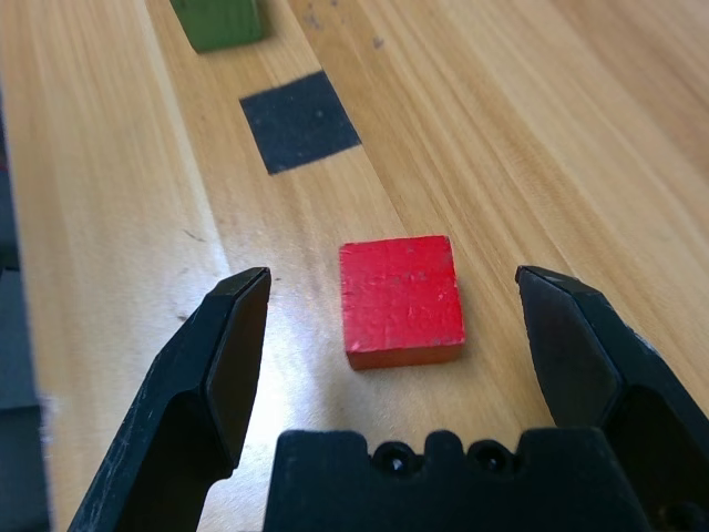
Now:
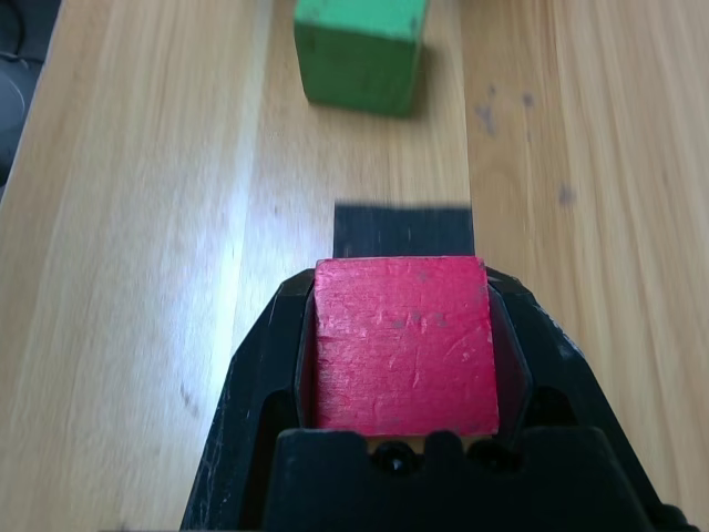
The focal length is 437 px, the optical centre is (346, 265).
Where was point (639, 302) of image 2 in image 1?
[441, 79]
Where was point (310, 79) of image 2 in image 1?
[191, 33]
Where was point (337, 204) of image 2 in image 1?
[240, 99]
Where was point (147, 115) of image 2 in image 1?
[92, 99]
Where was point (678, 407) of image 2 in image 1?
[482, 120]
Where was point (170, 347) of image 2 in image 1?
[170, 212]
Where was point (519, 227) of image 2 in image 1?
[356, 69]
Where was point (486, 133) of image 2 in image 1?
[316, 29]
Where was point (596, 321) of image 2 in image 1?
[420, 98]
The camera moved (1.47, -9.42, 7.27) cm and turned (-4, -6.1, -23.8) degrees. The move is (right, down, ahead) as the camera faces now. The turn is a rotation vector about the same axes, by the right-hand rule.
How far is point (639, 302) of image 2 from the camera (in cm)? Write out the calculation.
Same point in image 1: (441, 79)
Lens distortion: small
Without the rotation = (441, 79) rotated by (4, 6.1, 23.8) degrees = (573, 103)
Parallax in y = 103 - 302 = -199 px
Pixels from centre = 103 - 265 = -162 px
Depth = (focal length · move down - pixels from centre · move ahead) / parallax = (437 · (-9.42) - (-162) · 7.27) / (-199) = (-4116.54 - (-1177.74)) / (-199) = -2938.8 / (-199) = 14.8 cm
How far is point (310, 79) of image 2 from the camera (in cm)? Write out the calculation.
Same point in image 1: (191, 33)
Lens distortion: small
Without the rotation = (191, 33) rotated by (4, 6.1, 23.8) degrees = (349, -37)
Parallax in y = -37 - 79 = -116 px
Pixels from centre = -37 - 265 = -302 px
Depth = (focal length · move down - pixels from centre · move ahead) / parallax = (437 · (-9.42) - (-302) · 7.27) / (-116) = (-4116.54 - (-2195.54)) / (-116) = -1921 / (-116) = 16.6 cm
